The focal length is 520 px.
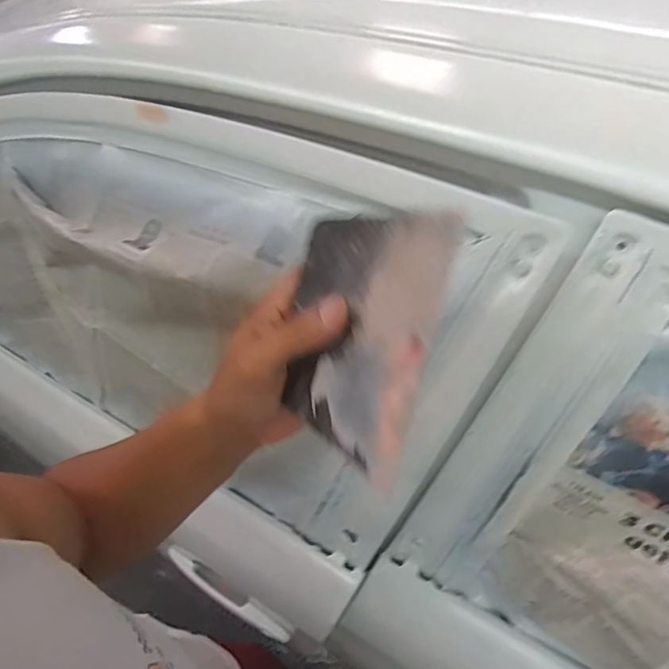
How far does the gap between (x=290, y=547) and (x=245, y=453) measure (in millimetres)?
285

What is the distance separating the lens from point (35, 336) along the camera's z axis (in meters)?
0.674

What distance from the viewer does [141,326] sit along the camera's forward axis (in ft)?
1.768

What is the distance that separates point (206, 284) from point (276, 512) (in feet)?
0.967

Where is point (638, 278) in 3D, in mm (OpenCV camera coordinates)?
(194, -36, 330)

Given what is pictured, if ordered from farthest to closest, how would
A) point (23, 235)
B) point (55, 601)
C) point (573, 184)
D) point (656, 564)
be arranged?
point (23, 235) > point (656, 564) > point (573, 184) > point (55, 601)

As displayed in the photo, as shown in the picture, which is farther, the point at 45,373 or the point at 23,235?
the point at 45,373

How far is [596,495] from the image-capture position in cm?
39.9

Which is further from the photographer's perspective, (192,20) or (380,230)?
(192,20)

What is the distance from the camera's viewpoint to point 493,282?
13.65 inches

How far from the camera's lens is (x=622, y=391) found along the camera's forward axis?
358mm

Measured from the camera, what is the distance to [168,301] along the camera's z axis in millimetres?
477

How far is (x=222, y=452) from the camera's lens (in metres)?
0.351

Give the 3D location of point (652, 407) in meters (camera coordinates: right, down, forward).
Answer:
(0.216, 0.049, 0.351)

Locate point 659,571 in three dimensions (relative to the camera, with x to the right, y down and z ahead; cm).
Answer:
(24.3, 17.7, 38.7)

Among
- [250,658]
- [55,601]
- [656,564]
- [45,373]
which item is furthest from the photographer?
[250,658]

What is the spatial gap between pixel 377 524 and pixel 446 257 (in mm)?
340

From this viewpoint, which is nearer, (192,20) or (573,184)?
(573,184)

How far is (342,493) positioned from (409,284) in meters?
0.300

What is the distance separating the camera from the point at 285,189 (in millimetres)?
410

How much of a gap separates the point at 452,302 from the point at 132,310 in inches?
13.09

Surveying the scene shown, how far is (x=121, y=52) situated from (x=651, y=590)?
67.2cm

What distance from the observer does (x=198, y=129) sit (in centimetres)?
42.7
